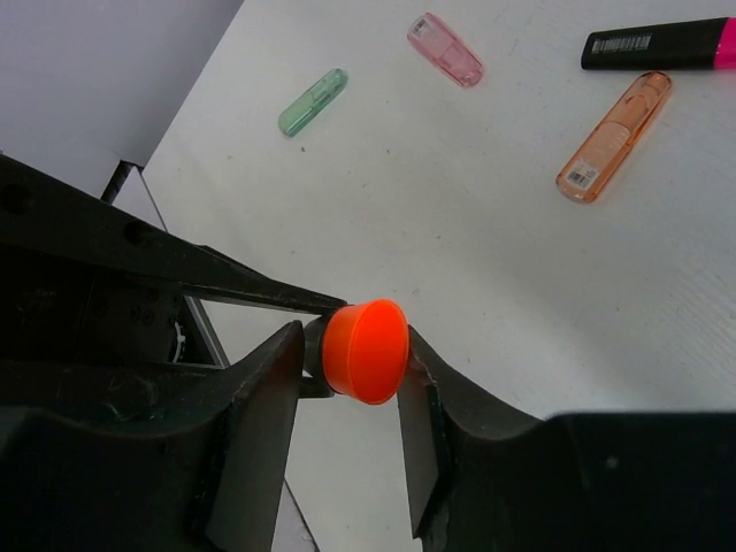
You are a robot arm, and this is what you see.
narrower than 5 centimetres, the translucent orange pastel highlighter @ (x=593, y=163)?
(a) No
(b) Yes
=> b
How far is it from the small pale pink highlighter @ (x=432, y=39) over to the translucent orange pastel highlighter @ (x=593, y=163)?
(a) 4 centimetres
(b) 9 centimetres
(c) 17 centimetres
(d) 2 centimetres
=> c
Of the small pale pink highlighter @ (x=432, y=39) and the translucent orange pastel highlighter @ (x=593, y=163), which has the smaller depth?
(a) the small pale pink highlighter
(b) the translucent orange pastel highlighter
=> b
